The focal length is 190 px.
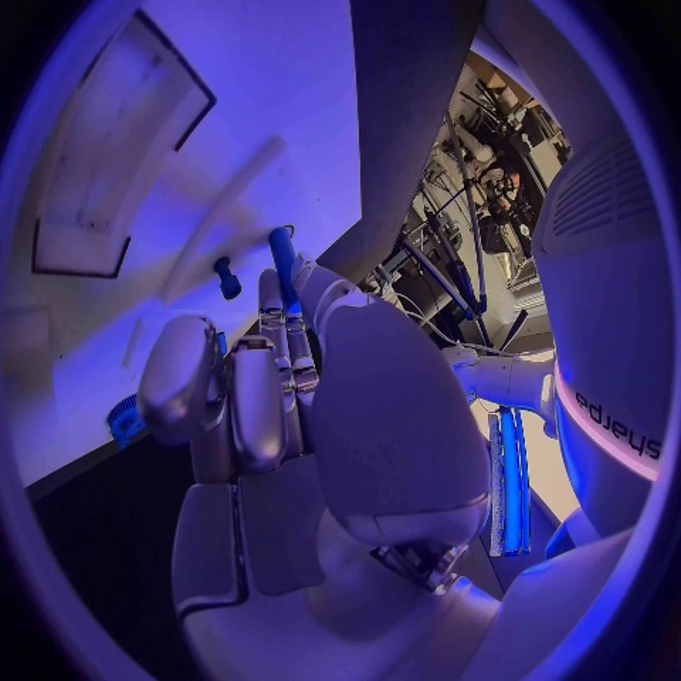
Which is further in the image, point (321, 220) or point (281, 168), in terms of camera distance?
point (321, 220)

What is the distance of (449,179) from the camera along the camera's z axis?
213.1 cm

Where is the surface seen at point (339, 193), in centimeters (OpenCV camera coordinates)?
(0.4, -10.9, 15.8)

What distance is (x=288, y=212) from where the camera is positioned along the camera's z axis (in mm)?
128

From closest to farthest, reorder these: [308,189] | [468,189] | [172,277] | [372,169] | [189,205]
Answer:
[189,205], [172,277], [308,189], [372,169], [468,189]

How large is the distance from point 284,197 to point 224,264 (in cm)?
5.4

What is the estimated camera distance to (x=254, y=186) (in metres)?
0.087

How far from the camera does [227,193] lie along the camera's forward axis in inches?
3.16

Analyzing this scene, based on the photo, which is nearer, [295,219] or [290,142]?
[290,142]

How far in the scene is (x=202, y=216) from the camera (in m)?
0.079

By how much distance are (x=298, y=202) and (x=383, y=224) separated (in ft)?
0.798

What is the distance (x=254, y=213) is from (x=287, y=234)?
3.2 centimetres

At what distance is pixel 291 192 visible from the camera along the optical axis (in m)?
0.114

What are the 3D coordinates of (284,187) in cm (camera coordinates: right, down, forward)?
(-3.3, -7.8, 10.6)

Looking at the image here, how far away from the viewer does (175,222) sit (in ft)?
0.225

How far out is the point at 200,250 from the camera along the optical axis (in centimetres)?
9.2

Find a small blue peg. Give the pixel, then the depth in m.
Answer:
(227,277), 0.112 m

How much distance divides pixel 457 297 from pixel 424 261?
0.505 ft
